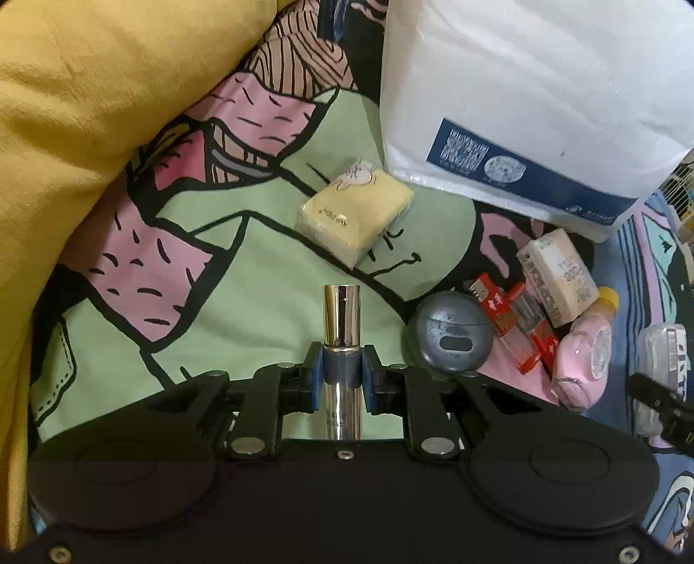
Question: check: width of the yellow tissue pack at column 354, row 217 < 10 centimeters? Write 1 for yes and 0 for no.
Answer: 1

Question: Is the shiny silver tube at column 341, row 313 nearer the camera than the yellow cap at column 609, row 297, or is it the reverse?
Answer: The shiny silver tube, I think.

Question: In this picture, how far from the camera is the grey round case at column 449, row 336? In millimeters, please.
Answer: Maybe 198 millimeters.

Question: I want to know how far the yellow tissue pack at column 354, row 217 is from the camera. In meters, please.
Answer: Roughly 0.213 meters.

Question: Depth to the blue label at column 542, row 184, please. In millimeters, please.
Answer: The blue label at column 542, row 184 sits about 215 millimeters away.

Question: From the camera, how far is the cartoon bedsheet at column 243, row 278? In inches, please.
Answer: Maybe 8.3 inches.

